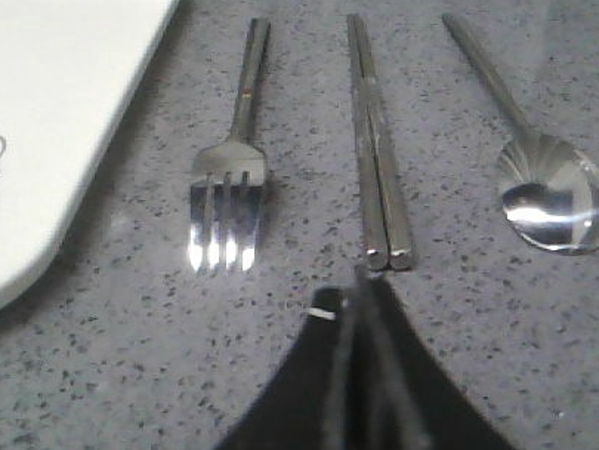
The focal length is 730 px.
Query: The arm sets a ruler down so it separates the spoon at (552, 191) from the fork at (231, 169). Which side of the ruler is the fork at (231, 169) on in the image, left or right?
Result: left
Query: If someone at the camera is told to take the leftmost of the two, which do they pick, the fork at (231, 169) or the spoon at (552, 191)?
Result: the fork
